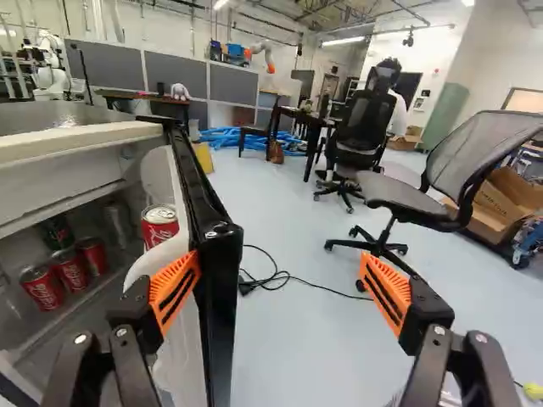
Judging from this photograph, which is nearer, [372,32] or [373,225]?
[373,225]

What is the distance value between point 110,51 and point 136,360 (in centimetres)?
364.6

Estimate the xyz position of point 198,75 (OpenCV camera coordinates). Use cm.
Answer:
(-124.3, -209.6, 308.3)

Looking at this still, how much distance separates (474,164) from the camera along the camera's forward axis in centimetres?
94.0

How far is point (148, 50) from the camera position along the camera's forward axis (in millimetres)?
2597

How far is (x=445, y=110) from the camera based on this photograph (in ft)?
17.832

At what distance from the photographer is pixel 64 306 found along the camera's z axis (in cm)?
46.2

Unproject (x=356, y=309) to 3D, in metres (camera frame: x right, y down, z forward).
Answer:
(0.409, 0.520, 1.077)

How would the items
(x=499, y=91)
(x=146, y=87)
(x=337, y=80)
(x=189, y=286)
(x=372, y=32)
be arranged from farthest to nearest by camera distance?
1. (x=337, y=80)
2. (x=372, y=32)
3. (x=499, y=91)
4. (x=146, y=87)
5. (x=189, y=286)

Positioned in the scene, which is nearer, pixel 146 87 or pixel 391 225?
pixel 391 225

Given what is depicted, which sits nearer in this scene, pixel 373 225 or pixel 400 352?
pixel 400 352

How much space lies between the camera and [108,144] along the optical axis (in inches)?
14.81

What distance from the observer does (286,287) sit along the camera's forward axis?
3.709ft

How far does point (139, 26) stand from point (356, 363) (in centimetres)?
828.5

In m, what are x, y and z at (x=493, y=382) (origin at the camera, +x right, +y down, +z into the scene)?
(0.088, 0.071, 0.079)

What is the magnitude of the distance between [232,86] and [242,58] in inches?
22.07

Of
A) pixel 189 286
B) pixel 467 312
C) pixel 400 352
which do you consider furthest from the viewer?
pixel 467 312

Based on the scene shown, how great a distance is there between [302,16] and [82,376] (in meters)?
9.200

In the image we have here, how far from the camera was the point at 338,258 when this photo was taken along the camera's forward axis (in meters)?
1.413

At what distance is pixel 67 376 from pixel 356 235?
1.756 metres

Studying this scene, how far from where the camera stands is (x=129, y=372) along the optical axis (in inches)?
3.35

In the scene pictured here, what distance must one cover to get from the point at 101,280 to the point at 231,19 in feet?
26.848

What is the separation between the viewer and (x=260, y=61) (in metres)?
3.722
